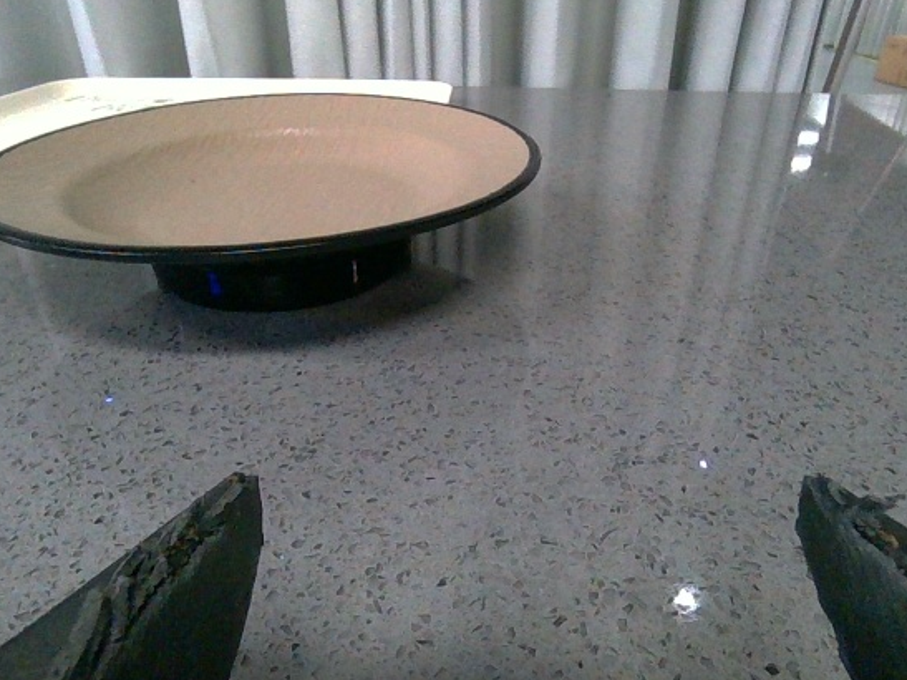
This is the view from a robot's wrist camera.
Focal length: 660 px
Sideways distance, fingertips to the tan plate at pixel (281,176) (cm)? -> 10.3 to the left
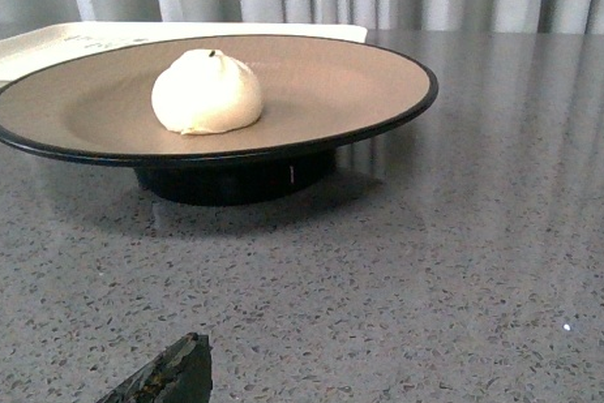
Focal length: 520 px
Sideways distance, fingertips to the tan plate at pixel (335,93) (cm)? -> 3.0 to the left
